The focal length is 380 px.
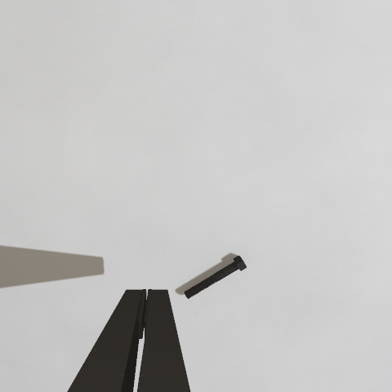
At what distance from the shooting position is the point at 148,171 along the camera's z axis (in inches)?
6.37

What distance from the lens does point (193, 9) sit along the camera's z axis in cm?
14.7

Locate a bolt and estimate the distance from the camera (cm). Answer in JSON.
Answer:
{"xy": [216, 277], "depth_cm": 17.1}

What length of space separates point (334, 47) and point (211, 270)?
4.22 inches

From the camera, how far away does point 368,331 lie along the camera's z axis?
0.615ft

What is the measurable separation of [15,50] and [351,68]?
135 millimetres

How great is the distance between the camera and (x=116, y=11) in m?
0.145

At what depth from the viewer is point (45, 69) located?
149mm

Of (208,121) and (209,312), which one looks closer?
(208,121)

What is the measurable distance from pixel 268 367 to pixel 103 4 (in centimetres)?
18.0

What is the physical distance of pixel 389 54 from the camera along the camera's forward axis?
156 mm

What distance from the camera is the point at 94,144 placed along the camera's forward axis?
158mm

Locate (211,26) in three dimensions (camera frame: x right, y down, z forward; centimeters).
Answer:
(0.6, -6.6, 14.9)

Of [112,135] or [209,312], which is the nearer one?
[112,135]

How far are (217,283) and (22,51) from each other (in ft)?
0.425

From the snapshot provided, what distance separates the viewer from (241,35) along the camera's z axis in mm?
151

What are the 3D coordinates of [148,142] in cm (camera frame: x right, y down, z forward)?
(-2.0, -2.3, 15.9)
